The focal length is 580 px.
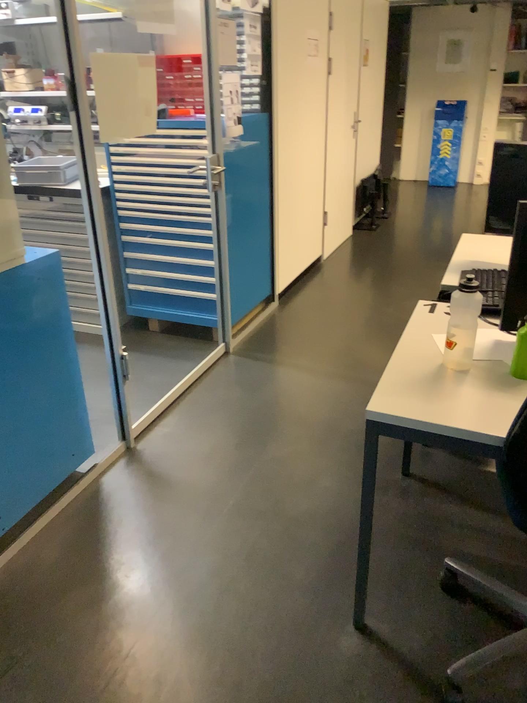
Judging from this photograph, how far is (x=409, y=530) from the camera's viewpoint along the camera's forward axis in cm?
203

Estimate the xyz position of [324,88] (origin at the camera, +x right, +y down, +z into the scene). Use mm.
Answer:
(476, -1981, 4512)

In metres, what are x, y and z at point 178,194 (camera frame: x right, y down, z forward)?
(-0.47, -0.83, 3.24)

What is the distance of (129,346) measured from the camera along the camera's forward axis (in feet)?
11.3

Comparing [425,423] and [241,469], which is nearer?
[425,423]

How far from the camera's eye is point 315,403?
284 centimetres

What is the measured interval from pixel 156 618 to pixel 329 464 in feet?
3.15

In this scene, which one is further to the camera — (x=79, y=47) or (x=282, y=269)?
(x=282, y=269)

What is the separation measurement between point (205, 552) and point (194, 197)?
6.45 feet

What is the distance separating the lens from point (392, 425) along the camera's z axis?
4.51 ft

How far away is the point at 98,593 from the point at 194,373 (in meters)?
1.40

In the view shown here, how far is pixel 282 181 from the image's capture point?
3930mm

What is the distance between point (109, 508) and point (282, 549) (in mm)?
674

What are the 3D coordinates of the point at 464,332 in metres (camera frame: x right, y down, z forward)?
(0.59, -0.03, 1.72)

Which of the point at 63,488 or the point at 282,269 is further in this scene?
the point at 282,269

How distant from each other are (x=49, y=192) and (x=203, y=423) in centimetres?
174

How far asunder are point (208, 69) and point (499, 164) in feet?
4.76

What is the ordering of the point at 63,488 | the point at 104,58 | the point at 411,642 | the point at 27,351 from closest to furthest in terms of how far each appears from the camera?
1. the point at 411,642
2. the point at 27,351
3. the point at 104,58
4. the point at 63,488

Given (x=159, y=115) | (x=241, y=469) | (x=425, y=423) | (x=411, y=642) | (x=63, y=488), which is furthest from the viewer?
(x=159, y=115)

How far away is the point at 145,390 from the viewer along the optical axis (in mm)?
2965

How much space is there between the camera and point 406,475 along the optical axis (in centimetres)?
230

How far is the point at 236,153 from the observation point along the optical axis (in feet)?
10.6

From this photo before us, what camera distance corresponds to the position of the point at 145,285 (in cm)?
358
